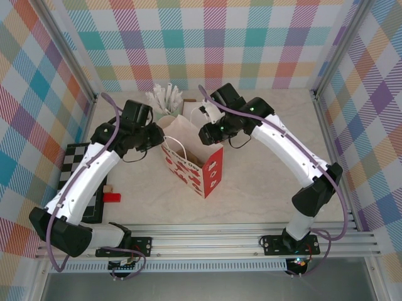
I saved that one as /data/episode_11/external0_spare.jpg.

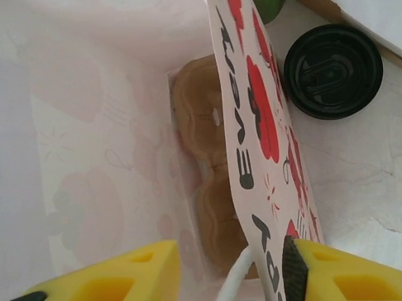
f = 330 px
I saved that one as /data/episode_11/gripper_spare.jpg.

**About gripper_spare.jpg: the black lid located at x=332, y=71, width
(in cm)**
The span of the black lid located at x=332, y=71 from edge to edge is 9 centimeters.

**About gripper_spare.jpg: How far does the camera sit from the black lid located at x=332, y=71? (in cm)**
From where the picture was taken, the black lid located at x=332, y=71 is about 32 centimeters away.

